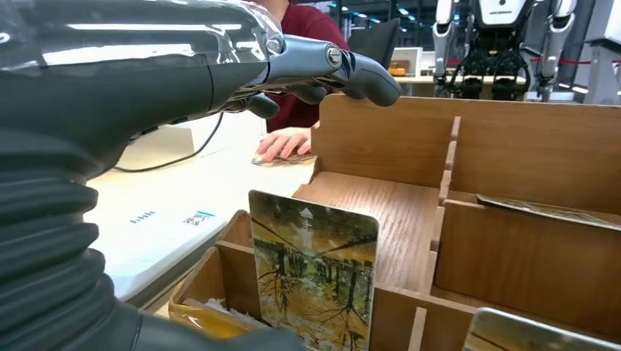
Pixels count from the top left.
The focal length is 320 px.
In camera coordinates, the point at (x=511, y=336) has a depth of 3 inches.
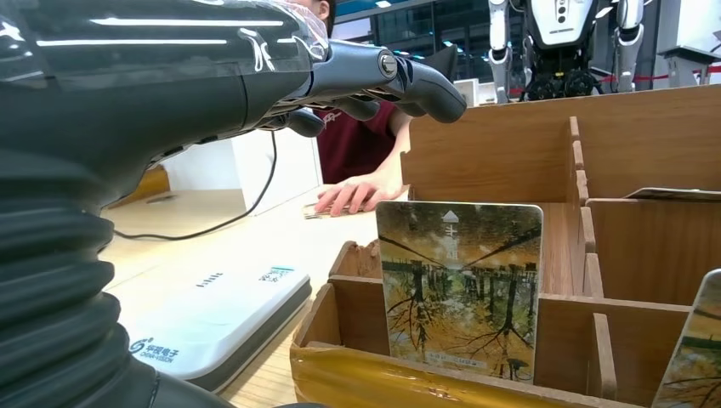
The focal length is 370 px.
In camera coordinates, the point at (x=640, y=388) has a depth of 4 inches.
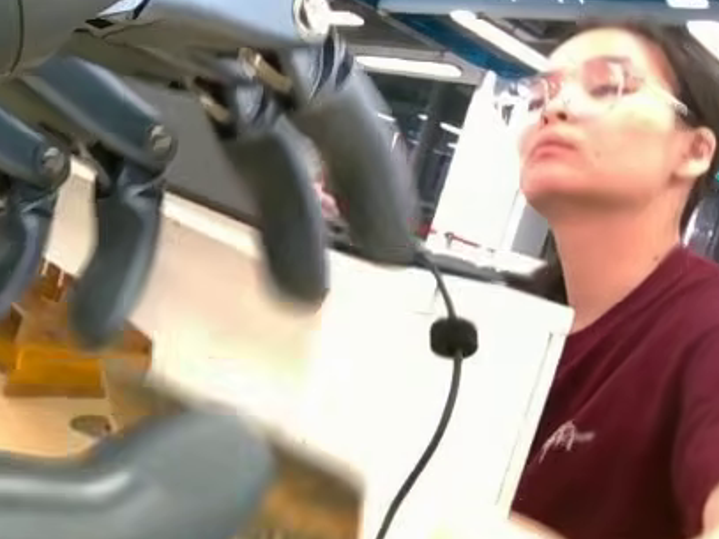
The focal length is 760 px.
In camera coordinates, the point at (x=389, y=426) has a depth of 17 inches.
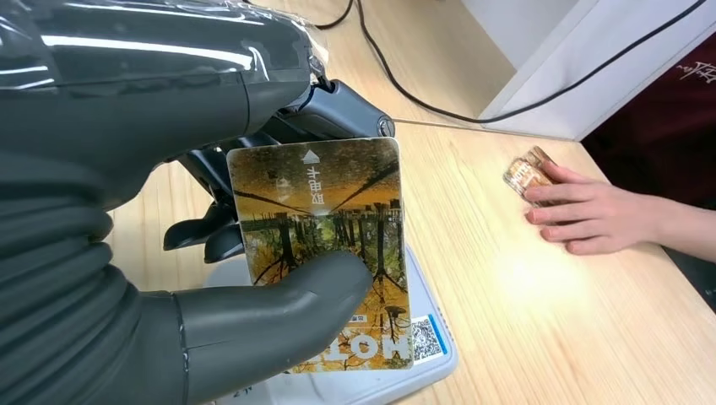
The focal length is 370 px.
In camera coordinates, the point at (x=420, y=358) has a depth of 7 inches.
